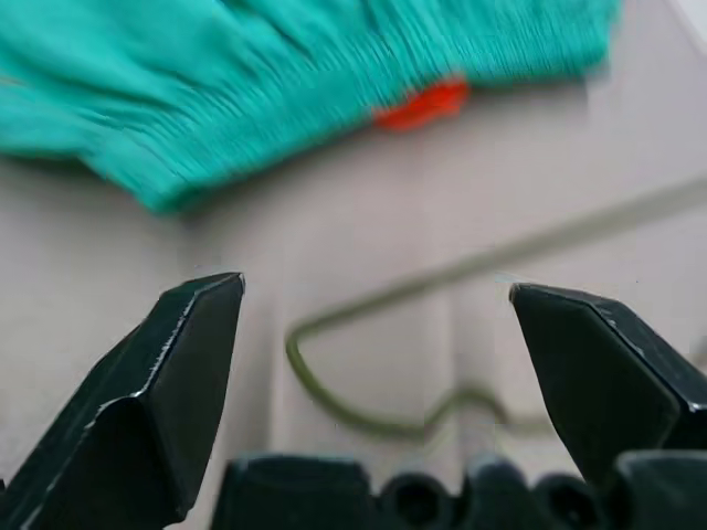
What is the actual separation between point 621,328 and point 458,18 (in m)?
0.146

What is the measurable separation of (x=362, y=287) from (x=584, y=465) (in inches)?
3.76

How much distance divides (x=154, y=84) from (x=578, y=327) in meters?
0.144

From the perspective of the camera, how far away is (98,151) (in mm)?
132

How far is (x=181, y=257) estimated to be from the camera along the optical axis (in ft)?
0.488

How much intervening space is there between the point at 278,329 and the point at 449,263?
0.070m

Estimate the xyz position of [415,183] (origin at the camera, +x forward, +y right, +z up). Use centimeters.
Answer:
(17.6, 2.6, 3.2)

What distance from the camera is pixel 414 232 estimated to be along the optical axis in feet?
0.559

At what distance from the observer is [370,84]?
0.160 metres

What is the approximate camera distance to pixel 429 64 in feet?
0.537

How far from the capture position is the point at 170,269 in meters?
0.147

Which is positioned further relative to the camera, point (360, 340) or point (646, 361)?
point (360, 340)

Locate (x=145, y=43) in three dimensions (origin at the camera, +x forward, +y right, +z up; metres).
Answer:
(0.148, -0.071, 0.076)

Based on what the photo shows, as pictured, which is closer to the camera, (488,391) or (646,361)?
(646,361)

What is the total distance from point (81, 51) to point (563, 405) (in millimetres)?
176

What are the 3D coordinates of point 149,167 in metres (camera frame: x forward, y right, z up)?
(0.133, -0.062, 0.030)

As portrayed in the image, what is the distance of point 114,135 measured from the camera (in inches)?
5.32

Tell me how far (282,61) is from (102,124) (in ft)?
0.208

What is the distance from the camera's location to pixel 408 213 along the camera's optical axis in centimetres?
17.2

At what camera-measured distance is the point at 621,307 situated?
0.073 m
